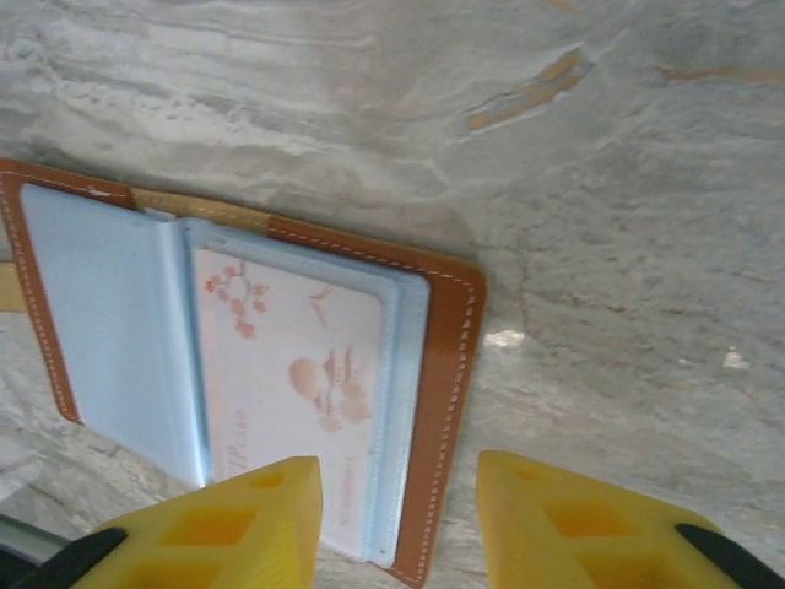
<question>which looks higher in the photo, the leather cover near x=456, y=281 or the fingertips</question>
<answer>the leather cover near x=456, y=281</answer>
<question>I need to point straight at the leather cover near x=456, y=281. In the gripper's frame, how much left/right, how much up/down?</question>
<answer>right: 0.5 in, up: 1.2 in</answer>
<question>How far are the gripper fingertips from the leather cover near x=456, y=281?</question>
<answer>1.6 in</answer>
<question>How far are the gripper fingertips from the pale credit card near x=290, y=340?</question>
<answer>1.8 in</answer>
